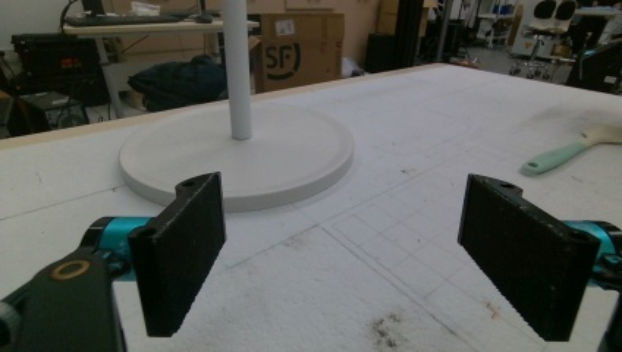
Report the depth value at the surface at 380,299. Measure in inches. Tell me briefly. About 6.2 inches from the camera.
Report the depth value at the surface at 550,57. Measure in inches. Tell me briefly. About 126.9 inches from the camera.
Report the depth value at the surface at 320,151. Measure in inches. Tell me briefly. About 11.1 inches from the camera.
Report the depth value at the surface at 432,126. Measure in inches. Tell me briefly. About 15.0 inches from the camera.
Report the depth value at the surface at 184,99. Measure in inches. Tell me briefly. About 43.1 inches from the camera.
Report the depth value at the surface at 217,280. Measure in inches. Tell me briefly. About 6.5 inches from the camera.
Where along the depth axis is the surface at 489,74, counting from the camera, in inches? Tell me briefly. About 27.1 inches from the camera.
